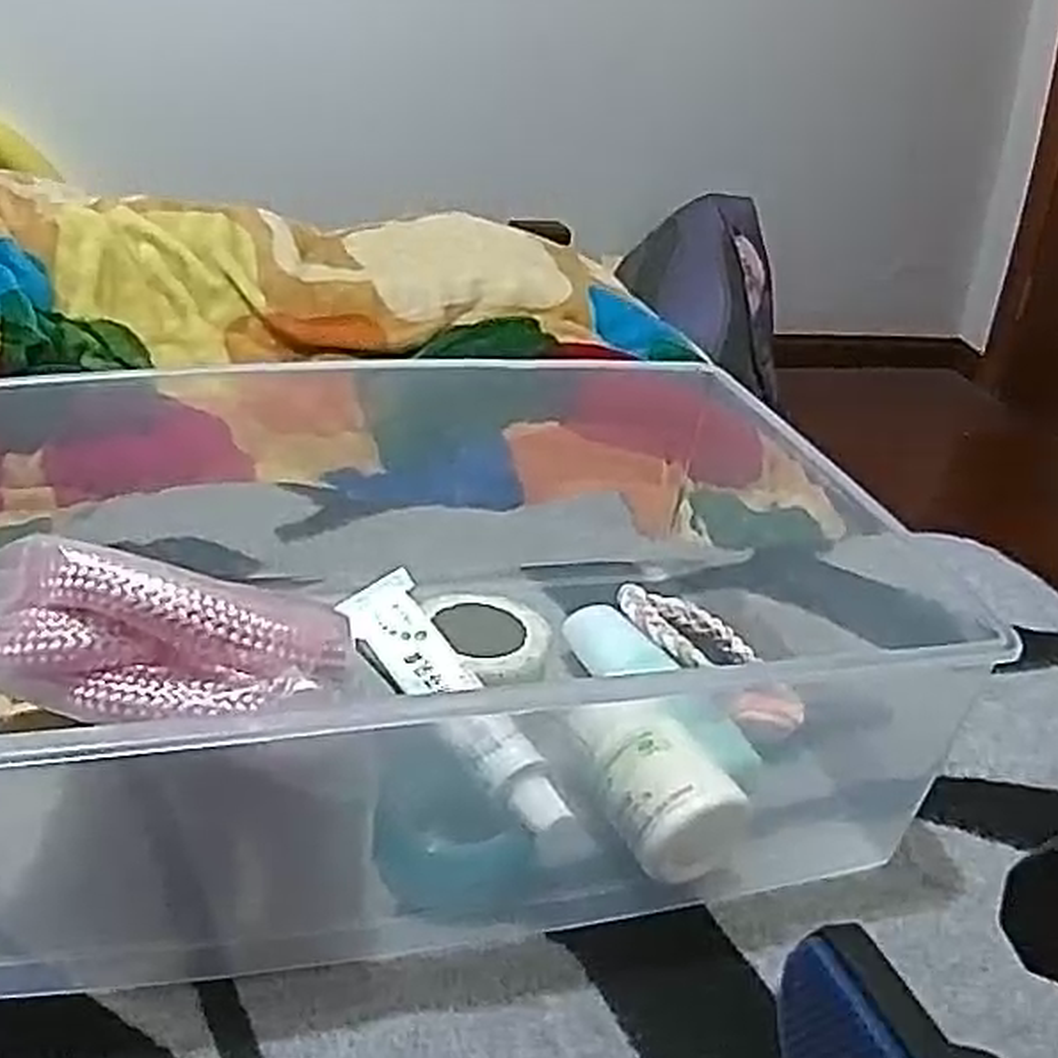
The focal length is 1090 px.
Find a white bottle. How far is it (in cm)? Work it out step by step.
Position in the image: (680, 811)
Edges: (609, 813), (702, 750)
Apparent size = sqrt((702 - 609)^2 + (813 - 750)^2) = 112 px
Actual size ≈ 2.2 cm
Distance from the camera = focal length * actual size / apparent size = 1090 * 2.2 / 112 = 21.4 cm
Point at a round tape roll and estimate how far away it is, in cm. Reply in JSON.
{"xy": [521, 642], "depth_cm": 28.5}
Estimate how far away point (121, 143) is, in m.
1.531
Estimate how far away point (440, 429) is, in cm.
32.3
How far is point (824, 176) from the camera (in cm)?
192.1
